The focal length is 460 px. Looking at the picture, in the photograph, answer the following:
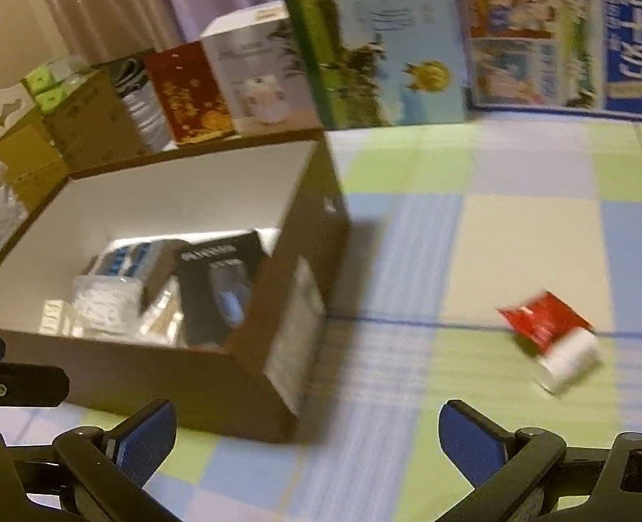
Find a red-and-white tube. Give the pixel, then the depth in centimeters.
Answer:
(555,334), 30.1 centimeters

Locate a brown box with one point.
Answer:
[303, 262]

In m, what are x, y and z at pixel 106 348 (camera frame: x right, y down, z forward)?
(-0.139, 0.055, 0.276)

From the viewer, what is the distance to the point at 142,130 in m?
1.437

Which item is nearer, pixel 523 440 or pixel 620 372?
pixel 523 440

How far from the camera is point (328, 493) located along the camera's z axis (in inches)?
11.16

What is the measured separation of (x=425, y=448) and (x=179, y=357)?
173mm

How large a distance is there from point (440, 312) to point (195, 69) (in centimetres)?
49.8

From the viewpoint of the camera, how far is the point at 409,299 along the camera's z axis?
0.393 m

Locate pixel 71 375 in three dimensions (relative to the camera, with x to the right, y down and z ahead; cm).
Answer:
(-20.3, 9.1, 33.2)

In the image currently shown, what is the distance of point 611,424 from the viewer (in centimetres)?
26.1

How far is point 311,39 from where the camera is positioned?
21.49 inches

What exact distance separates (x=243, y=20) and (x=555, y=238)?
47.5 cm

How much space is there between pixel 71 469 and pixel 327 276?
1.106 ft

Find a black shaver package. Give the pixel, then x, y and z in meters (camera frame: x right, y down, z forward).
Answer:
[216,287], at (-0.083, 0.021, 0.364)

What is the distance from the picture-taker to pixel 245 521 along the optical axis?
278 mm

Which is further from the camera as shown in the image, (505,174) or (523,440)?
(505,174)

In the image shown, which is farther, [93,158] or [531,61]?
[93,158]

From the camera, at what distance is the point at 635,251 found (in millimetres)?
358

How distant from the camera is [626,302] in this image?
32.6 centimetres
